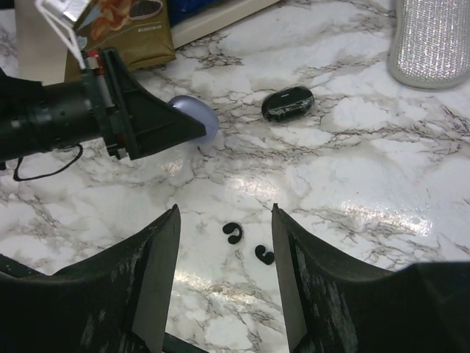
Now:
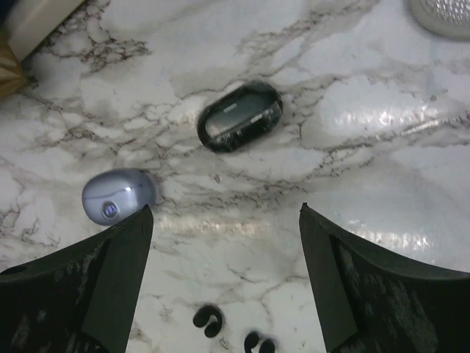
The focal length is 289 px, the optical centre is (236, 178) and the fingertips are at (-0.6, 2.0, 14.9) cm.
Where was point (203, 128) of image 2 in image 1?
[266, 104]
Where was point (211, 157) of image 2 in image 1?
[263, 126]
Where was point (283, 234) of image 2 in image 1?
[297, 179]
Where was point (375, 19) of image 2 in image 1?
[371, 71]
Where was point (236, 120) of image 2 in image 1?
[286, 102]
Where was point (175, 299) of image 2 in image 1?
[212, 216]
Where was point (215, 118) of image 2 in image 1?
[275, 99]
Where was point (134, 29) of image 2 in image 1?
[236, 51]
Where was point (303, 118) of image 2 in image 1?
[323, 113]
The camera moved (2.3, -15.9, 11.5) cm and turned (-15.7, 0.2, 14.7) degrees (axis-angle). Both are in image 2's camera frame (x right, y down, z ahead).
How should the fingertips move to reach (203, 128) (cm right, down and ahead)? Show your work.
Same point in image 1: (266, 104)
Lens distortion: small
Corrected for the turn = (266, 104) rotated by (15.7, -0.2, -14.7) degrees = (235, 6)
Disparity in y = 6 - 128 = -122 px
Pixels from centre = 6 - 178 = -172 px
Depth = (focal length * move down - pixels from centre * move ahead) / disparity = (289 * (-15.9) - (-172) * 11.5) / (-122) = (-4595.1 - (-1978)) / (-122) = -2617.1 / (-122) = 21.5 cm
Right of the camera = (x - centre x) * depth / focal length = (203 - 236) * 21.5 / 289 = -2.5 cm
Down from the camera = (y - centre y) * depth / focal length = (128 - 178) * 21.5 / 289 = -3.7 cm
Offset = (right, down, depth) - fingertips = (-2.5, -3.7, 21.5) - (-0.6, 2.0, 14.9) = (-1.9, -5.7, 6.6) cm
Between the fingers? no
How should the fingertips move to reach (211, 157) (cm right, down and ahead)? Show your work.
Same point in image 1: (263, 126)
Lens distortion: small
Corrected for the turn = (263, 126) rotated by (15.7, -0.2, -14.7) degrees = (238, 33)
Disparity in y = 33 - 157 = -124 px
Pixels from centre = 33 - 178 = -145 px
Depth = (focal length * move down - pixels from centre * move ahead) / disparity = (289 * (-15.9) - (-145) * 11.5) / (-124) = (-4595.1 - (-1667.5)) / (-124) = -2927.6 / (-124) = 23.6 cm
Right of the camera = (x - centre x) * depth / focal length = (211 - 236) * 23.6 / 289 = -2.0 cm
Down from the camera = (y - centre y) * depth / focal length = (157 - 178) * 23.6 / 289 = -1.7 cm
Offset = (right, down, depth) - fingertips = (-2.0, -1.7, 23.6) - (-0.6, 2.0, 14.9) = (-1.4, -3.7, 8.7) cm
Between the fingers? no
